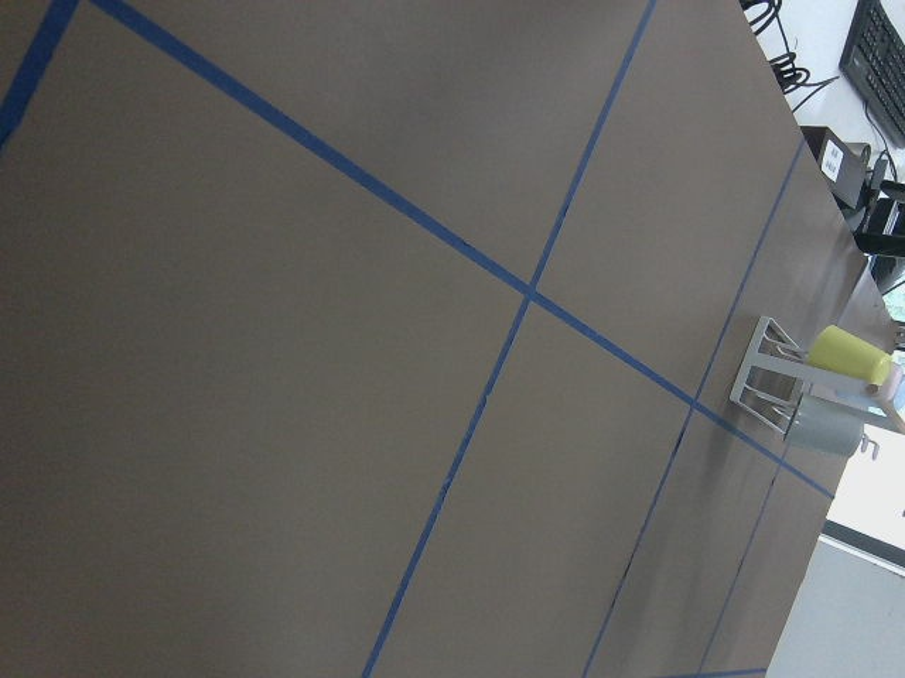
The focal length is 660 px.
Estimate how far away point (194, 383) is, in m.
0.409
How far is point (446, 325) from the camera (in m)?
0.539
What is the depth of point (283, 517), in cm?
47.7
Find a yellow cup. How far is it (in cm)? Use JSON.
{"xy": [840, 352], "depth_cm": 88.0}
